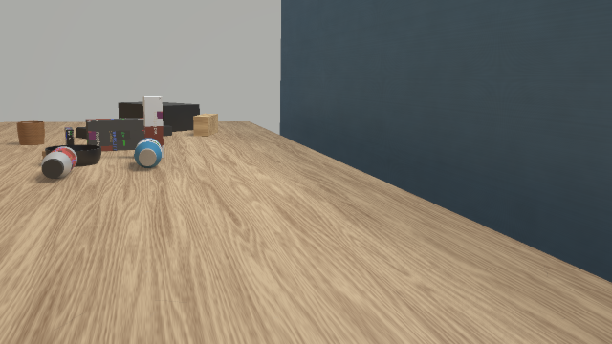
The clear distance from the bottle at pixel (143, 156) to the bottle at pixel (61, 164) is 95 millimeters.
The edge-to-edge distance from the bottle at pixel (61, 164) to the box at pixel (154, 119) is 168 millimeters.
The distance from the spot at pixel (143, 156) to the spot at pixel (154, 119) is 165 millimeters.
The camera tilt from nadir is 80 degrees.
